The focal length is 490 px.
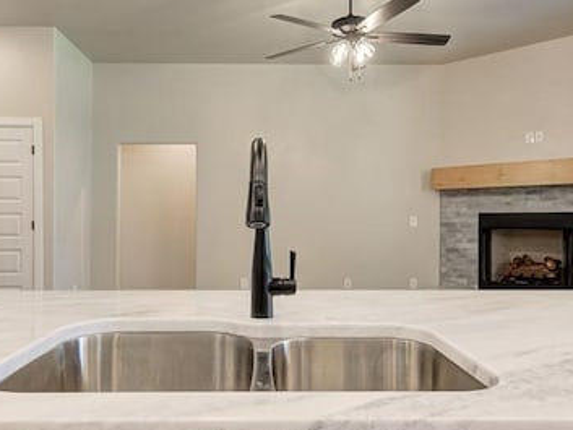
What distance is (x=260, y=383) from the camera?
1.05m

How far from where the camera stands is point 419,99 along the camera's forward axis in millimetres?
5703

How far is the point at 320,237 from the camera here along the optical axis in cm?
570

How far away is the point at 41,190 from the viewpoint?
4.39m

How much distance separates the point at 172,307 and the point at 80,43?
442cm

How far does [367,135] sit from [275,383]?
491 centimetres

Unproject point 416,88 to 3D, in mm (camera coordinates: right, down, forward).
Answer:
(1487, -1461, 5697)

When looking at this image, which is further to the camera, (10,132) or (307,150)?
(307,150)

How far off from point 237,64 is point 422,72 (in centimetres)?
214

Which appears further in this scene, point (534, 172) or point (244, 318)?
point (534, 172)

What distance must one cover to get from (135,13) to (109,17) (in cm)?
25

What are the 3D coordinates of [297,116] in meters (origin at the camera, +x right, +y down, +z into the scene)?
(0.12, -1.15, 5.68)

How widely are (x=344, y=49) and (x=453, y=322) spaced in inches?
114

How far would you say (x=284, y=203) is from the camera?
223 inches

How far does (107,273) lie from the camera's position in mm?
5535

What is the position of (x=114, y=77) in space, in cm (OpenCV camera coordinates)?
(-199, -159, 552)

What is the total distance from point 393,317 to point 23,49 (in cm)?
449

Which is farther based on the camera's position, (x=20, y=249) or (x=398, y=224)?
(x=398, y=224)

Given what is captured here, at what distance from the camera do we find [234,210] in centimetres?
561

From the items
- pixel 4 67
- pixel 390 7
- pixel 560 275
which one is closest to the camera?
pixel 390 7

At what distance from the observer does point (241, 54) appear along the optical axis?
5.25 metres

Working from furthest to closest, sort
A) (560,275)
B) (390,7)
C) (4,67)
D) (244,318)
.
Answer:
(560,275) > (4,67) > (390,7) > (244,318)

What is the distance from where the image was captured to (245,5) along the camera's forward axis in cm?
400
